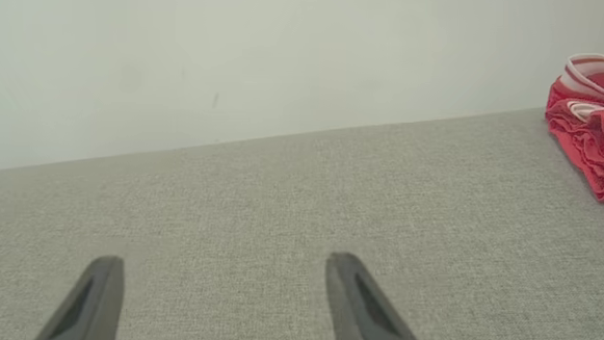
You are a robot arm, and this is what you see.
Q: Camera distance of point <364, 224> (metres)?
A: Somewhere near 0.30 metres.
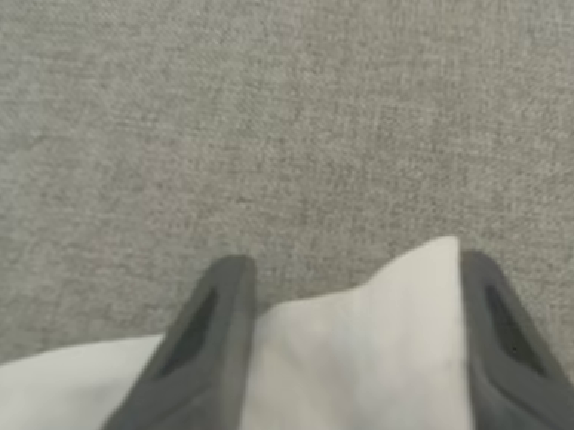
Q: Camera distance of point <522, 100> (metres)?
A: Somewhere near 0.11 metres.
